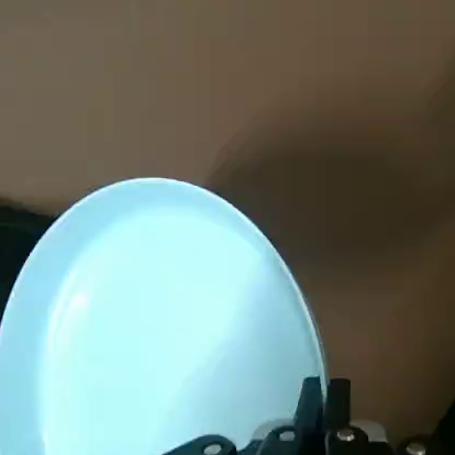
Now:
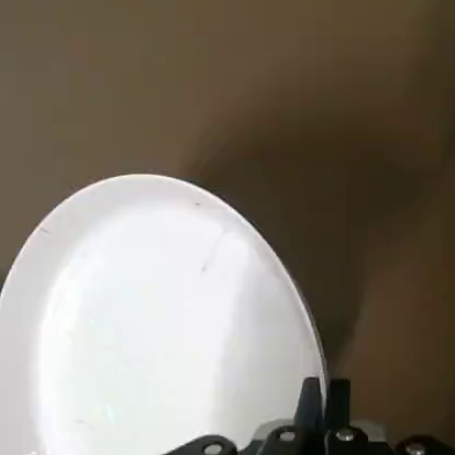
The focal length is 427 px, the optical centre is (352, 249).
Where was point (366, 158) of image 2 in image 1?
[344, 112]
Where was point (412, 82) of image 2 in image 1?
[408, 39]
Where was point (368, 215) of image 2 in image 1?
[337, 176]
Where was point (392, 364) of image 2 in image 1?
[340, 343]
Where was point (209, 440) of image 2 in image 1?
on the gripper
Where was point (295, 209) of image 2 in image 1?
[256, 151]
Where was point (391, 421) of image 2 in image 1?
hidden
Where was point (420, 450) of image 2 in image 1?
on the gripper
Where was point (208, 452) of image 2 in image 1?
on the gripper
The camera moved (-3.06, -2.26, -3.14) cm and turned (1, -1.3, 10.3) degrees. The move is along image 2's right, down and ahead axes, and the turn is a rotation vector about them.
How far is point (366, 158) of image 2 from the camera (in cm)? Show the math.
In image 1: (344, 112)
Lens distortion: small
Without the rotation = (344, 112) rotated by (-1, 1.3, -10.3) degrees = (330, 123)
Disparity in x = 330 - 366 = -36 px
Pixels from centre = 330 - 352 = -22 px
Depth = (focal length * move right - pixels from centre * move ahead) / disparity = (427 * (-3.06) - (-22) * (-3.14)) / (-36) = (-1306.62 - 69.08) / (-36) = -1375.7 / (-36) = 38.2 cm
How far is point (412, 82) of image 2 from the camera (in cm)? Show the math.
In image 1: (408, 39)
Lens distortion: small
Without the rotation = (408, 39) rotated by (-1, 1.3, -10.3) degrees = (380, 40)
Disparity in y = 40 - 82 = -42 px
Pixels from centre = 40 - 249 = -209 px
Depth = (focal length * move down - pixels from centre * move ahead) / disparity = (427 * (-2.26) - (-209) * (-3.14)) / (-42) = (-965.02 - 656.26) / (-42) = -1621.28 / (-42) = 38.6 cm
